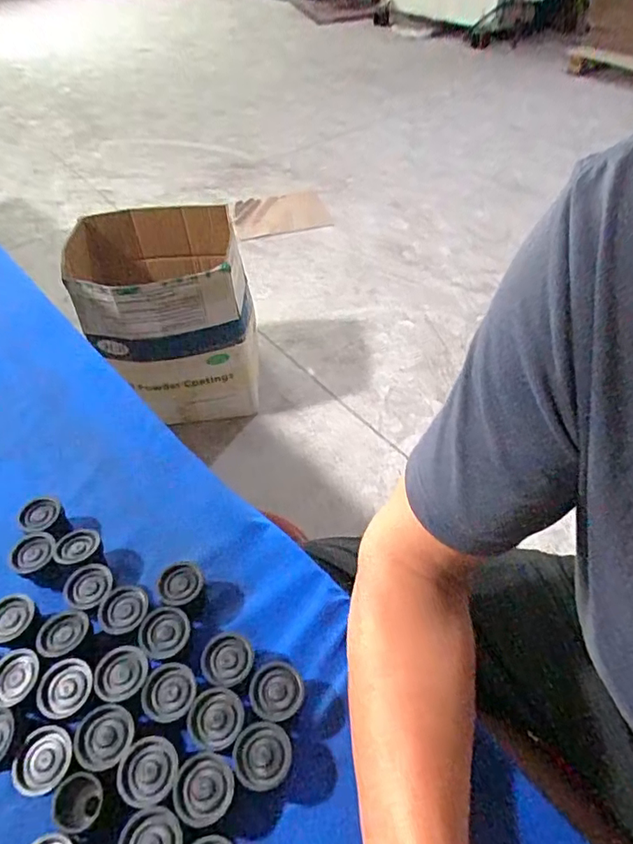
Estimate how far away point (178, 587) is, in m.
0.39
